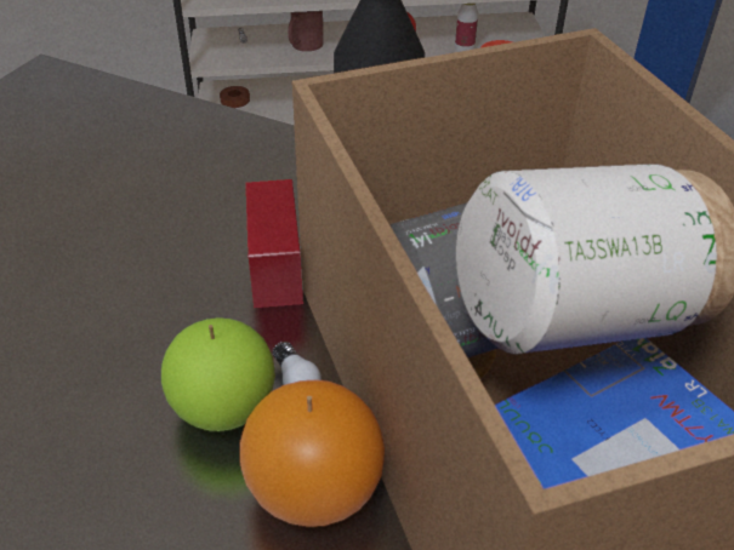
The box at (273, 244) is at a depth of 55.7 cm.
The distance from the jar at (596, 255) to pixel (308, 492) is 18.5 cm.
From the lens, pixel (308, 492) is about 41.3 cm away.
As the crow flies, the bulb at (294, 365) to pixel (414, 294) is 18.2 cm.
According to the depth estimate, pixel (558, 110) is 55.7 cm from the camera.
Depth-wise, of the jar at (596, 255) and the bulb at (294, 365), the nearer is the jar.
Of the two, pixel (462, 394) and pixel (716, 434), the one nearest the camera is pixel (462, 394).
